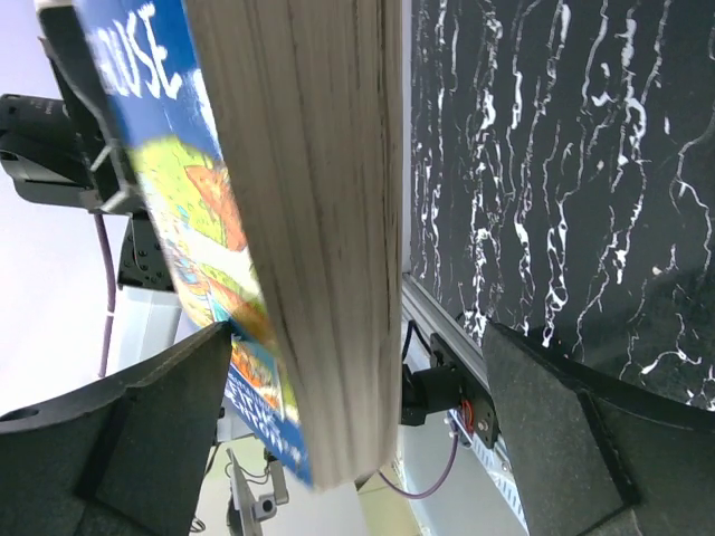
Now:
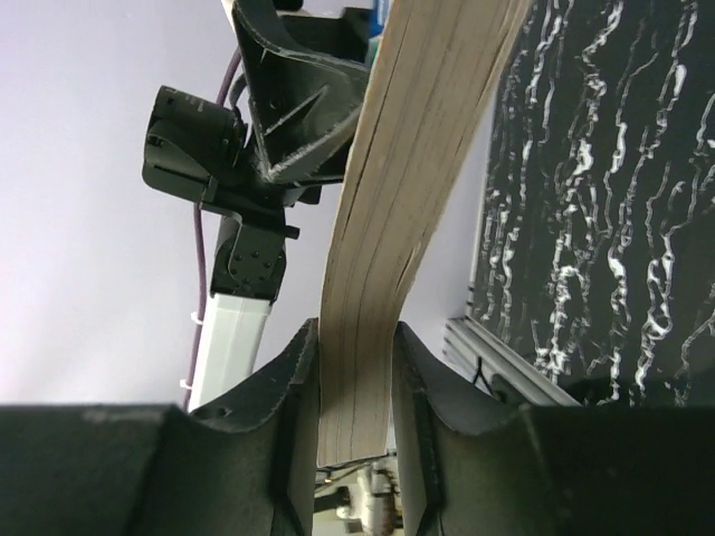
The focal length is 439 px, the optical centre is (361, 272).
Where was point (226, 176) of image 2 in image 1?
moved
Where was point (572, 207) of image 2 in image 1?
[482, 165]
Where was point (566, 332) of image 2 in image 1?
[486, 296]
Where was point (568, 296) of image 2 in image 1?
[484, 260]
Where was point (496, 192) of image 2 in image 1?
[420, 145]
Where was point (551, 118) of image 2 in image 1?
[458, 63]
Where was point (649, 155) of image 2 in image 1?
[543, 111]
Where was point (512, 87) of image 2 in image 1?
[423, 25]
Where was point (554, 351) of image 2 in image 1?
[478, 314]
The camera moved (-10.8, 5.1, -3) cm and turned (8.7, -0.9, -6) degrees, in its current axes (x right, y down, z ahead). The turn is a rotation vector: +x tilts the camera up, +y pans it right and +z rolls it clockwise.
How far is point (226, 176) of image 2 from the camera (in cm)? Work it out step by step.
Same point in image 1: it moved, so can't triangulate
Depth by eye ≈ 32.3 cm
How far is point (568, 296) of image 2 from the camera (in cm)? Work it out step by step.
Same point in image 1: (484, 260)
Lens distortion: small
Corrected for the turn = (484, 260) rotated by (-8.7, 0.9, 6) degrees = (490, 340)
Shift in x = 490 − 568 = -78 px
Pixels from centre = 490 − 361 = 129 px
Depth = (focal length × move right − pixels from centre × move ahead) / shift = (439 × (-10.8) − 129 × (-3)) / (-78) = (-4741.2 − (-387)) / (-78) = -4354.2 / (-78) = 55.8 cm
